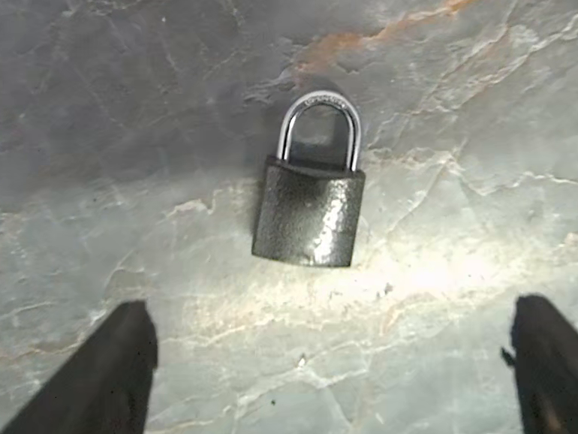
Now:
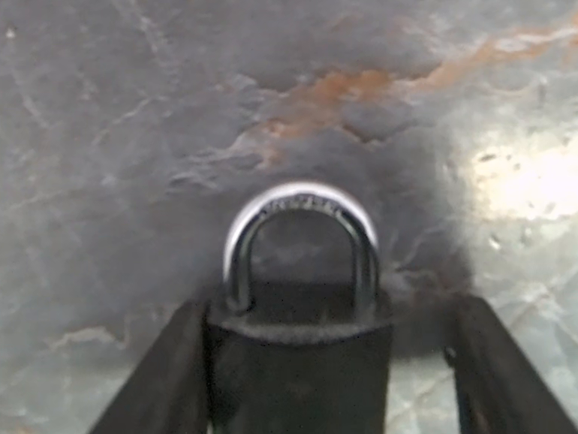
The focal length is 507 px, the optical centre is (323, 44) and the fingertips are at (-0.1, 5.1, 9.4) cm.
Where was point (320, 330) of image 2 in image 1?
[327, 172]
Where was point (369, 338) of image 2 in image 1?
[358, 172]
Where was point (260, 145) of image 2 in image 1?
[293, 76]
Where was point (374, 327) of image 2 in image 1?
[356, 174]
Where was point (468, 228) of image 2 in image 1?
[406, 119]
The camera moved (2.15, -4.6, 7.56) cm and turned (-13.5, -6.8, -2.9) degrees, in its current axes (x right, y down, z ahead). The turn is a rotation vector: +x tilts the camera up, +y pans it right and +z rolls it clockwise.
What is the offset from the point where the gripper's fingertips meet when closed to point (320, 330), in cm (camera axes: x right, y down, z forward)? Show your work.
Match in image 1: (327, 172)
Lens distortion: small
Without the rotation = (327, 172) rotated by (13.5, 6.8, 2.9) degrees = (383, 52)
Parallax in y = 52 - 330 = -278 px
Pixels from centre = 52 - 44 = 8 px
Depth = (focal length · move down - pixels from centre · move ahead) / parallax = (507 · (-4.6) - 8 · 7.56) / (-278) = (-2332.2 - 60.48) / (-278) = -2392.68 / (-278) = 8.6 cm
Right of the camera ≈ -0.1 cm
Down from the camera ≈ 4.5 cm
From the fingertips = (right, down, depth) - fingertips = (-0.1, 4.5, 8.6) - (-0.1, 5.1, 9.4) = (0.0, -0.6, -0.8) cm
Would closing now pinch that exact spot? yes
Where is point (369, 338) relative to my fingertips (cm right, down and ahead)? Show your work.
Match in image 1: (358, 172)
Lens distortion: small
Without the rotation = (358, 172) rotated by (13.5, 6.8, 2.9) degrees = (414, 54)
Parallax in y = 54 - 338 = -284 px
Pixels from centre = 54 - 44 = 10 px
Depth = (focal length · move down - pixels from centre · move ahead) / parallax = (507 · (-4.6) - 10 · 7.56) / (-284) = (-2332.2 - 75.6) / (-284) = -2407.8 / (-284) = 8.5 cm
Right of the camera ≈ 0.8 cm
Down from the camera ≈ 4.6 cm
From the fingertips = (right, down, depth) - fingertips = (0.8, 4.6, 8.5) - (-0.1, 5.1, 9.4) = (0.9, -0.5, -0.9) cm
Would closing now pinch that exact spot? yes
